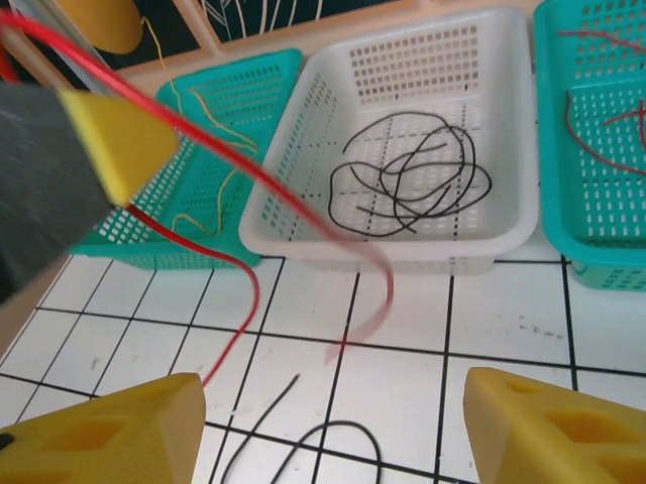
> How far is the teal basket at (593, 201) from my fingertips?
40.9cm
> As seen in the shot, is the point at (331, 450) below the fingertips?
yes
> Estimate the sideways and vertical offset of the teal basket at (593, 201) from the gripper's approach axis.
right 26.6cm, then down 6.3cm
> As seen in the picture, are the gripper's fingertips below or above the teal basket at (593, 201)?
below
